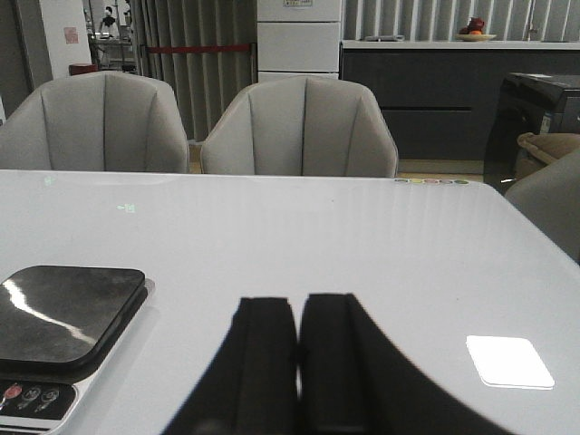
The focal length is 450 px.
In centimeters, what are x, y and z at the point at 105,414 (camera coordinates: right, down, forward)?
(-13.7, 15.7, 34.0)

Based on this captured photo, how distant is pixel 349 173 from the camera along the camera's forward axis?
1.129 metres

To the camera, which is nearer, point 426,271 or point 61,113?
point 426,271

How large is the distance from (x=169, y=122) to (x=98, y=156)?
0.819 feet

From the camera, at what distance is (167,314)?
459 mm

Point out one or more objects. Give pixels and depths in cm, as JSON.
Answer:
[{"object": "scale", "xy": [63, 313], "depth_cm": 39.5}]

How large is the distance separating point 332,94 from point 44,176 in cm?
68.9

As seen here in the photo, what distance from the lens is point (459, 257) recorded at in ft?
1.913

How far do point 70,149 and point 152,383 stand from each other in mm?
989

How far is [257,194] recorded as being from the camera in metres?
0.802

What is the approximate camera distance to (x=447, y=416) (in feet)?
0.234

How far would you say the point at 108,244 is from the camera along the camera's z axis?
612mm

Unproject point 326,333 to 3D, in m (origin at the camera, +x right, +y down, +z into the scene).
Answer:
(0.009, 0.029, 0.103)

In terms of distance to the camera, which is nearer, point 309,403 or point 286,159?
point 309,403

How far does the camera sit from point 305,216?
70.9 centimetres

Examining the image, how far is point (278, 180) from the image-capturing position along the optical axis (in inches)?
34.34

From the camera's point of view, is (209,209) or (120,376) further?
(209,209)

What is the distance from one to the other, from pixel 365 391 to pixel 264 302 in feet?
0.132
